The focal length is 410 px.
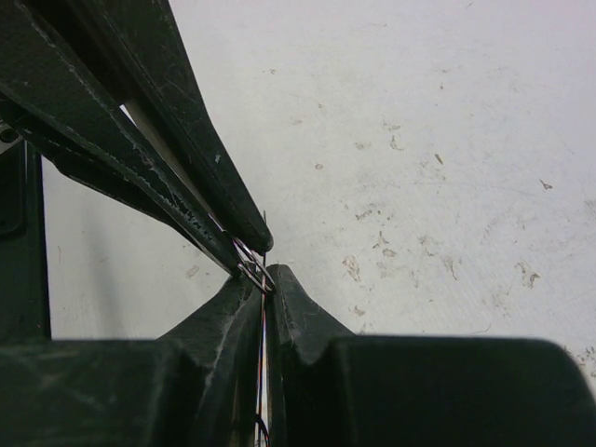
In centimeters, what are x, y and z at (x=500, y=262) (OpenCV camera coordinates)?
(15.7, 3.0, 32.4)

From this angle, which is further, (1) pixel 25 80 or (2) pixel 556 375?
(1) pixel 25 80

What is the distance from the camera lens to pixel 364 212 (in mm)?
342

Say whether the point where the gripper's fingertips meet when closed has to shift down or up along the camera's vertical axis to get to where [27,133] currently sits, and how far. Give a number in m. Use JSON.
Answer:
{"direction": "up", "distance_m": 0.045}

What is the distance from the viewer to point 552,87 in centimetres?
43.1

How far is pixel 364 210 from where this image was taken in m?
0.34

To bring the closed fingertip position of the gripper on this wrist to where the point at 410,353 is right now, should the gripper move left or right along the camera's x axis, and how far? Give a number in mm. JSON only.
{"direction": "right", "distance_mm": 22}

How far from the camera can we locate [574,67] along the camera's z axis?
0.45 m

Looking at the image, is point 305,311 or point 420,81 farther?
point 420,81

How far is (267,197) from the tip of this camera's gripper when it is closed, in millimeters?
202

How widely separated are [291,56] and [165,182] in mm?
388

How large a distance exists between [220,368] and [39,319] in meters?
0.28

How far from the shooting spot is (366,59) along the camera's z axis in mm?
447

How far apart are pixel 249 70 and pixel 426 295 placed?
292 mm

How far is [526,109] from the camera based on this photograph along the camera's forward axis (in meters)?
0.41

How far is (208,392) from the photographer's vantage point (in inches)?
2.08

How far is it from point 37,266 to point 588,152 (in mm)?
488

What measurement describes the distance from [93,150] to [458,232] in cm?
30.3

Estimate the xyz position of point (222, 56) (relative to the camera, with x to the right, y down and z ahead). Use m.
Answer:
(-0.084, -0.185, 0.442)

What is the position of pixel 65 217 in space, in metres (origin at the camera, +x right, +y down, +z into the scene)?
(-0.196, -0.005, 0.328)

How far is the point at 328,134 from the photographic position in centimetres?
38.7

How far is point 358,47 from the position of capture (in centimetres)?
45.6

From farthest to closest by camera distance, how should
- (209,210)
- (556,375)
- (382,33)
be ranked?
(382,33) > (209,210) > (556,375)

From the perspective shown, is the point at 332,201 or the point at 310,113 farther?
the point at 310,113

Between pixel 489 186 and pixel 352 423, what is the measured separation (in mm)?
371

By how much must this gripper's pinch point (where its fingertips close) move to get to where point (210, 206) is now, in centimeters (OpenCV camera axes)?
(-1.2, -2.3, -3.6)

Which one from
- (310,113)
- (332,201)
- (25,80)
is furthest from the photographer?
(310,113)
